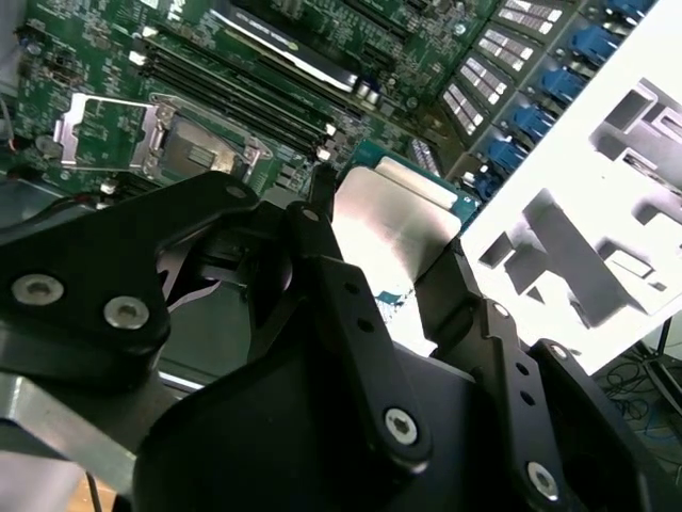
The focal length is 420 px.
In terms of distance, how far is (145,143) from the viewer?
0.332 metres

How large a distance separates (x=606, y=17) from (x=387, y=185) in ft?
0.489

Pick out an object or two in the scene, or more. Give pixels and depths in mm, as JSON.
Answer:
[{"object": "cpu", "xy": [389, 224], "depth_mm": 145}]

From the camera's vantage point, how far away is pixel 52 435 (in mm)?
62

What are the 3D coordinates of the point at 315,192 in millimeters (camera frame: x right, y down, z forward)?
(-8, -20, 138)

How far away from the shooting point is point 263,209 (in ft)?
0.383

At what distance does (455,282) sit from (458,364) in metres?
0.033

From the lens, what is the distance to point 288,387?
71 millimetres

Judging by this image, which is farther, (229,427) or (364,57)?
(364,57)

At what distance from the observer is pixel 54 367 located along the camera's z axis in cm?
6.1

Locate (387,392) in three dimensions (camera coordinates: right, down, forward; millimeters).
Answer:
(8, 22, 69)

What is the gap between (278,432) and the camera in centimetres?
6.3

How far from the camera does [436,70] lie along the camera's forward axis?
0.309 m

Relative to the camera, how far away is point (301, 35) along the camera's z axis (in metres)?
0.238

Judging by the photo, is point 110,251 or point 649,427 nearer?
point 110,251

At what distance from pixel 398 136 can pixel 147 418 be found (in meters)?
0.308

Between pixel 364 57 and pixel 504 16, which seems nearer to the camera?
pixel 504 16
